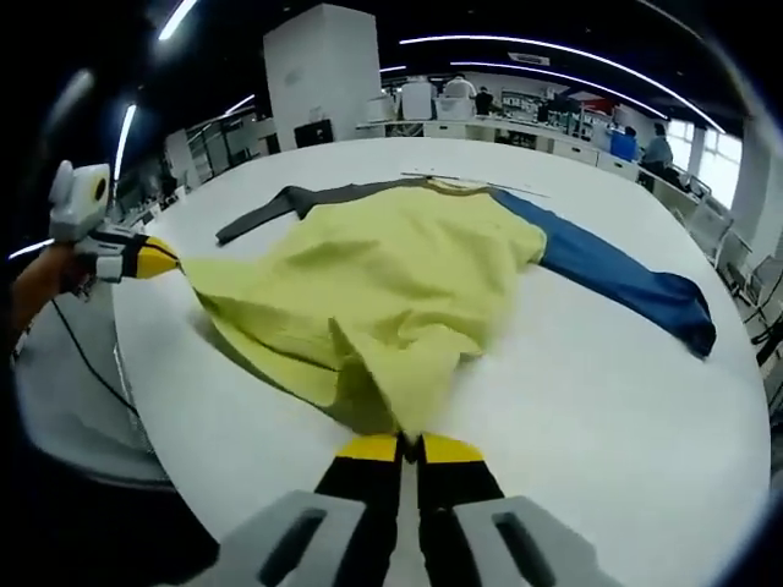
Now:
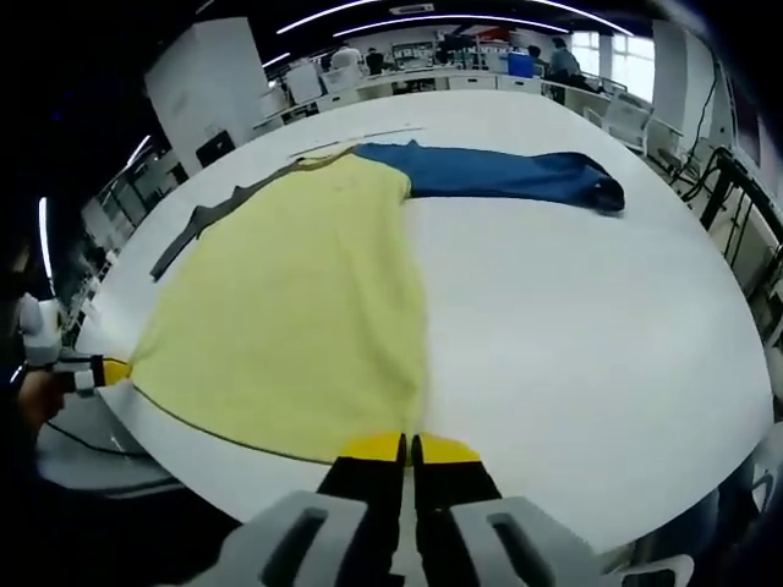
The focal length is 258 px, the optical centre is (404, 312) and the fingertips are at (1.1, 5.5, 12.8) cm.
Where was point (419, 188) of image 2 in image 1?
[547, 258]
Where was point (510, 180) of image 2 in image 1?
[627, 286]
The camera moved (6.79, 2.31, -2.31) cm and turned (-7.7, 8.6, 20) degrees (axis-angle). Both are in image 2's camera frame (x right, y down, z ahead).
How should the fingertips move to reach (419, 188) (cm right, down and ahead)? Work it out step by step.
Same point in image 1: (547, 258)
Lens distortion: too large to triangulate
Depth by eye ≈ 24.4 cm
Right of the camera ≈ 1.6 cm
Down from the camera ≈ -12.8 cm
Offset = (right, down, depth) - fingertips = (1.6, -12.8, 24.4) - (1.1, 5.5, 12.8) = (0.5, -18.3, 11.6) cm
Would closing now pinch that exact spot? no
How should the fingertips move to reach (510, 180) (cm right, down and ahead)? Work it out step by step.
Same point in image 1: (627, 286)
Lens distortion: too large to triangulate
Depth by eye ≈ 23.3 cm
Right of the camera ≈ 11.3 cm
Down from the camera ≈ -14.1 cm
Offset = (right, down, depth) - fingertips = (11.3, -14.1, 23.3) - (1.1, 5.5, 12.8) = (10.2, -19.6, 10.5) cm
Would closing now pinch that exact spot? no
